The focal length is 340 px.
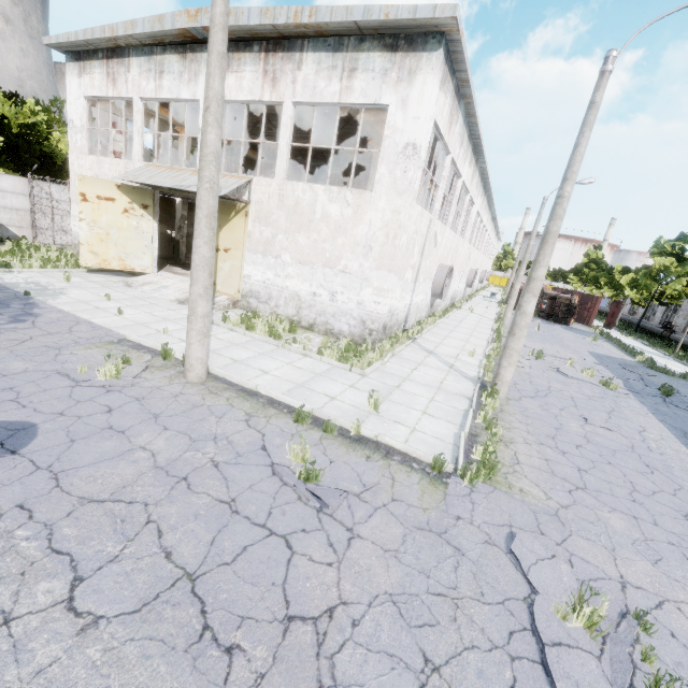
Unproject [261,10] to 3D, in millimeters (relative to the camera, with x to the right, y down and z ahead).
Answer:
(-2760, -11204, 11547)

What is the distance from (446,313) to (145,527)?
74.4ft

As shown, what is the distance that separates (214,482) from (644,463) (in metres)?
9.44

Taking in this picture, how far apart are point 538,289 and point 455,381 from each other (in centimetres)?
363

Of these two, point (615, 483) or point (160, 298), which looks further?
point (160, 298)

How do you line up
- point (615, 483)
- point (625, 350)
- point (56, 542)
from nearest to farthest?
point (56, 542) < point (615, 483) < point (625, 350)

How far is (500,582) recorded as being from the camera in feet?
13.9

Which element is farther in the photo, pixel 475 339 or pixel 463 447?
pixel 475 339

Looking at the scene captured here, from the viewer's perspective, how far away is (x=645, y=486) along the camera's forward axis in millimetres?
7070

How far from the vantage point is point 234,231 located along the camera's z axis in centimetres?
1443

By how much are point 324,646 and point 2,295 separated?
46.1ft

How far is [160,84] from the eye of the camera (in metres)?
14.7

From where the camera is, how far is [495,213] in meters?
39.7

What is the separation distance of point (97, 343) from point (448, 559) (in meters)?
9.28

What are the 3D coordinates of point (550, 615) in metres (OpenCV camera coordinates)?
(2.35, 3.08, 3.90)

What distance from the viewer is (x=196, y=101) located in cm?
1427

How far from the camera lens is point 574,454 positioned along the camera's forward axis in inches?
309

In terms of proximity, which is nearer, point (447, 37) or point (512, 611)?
point (512, 611)

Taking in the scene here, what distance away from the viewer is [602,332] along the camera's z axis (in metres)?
29.5

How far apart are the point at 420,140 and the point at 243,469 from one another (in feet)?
35.1

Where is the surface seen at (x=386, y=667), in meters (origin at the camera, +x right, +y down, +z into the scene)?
(0.39, 2.97, 3.16)

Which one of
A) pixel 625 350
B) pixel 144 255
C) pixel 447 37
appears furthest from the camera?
pixel 625 350

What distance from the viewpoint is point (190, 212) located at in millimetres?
25234
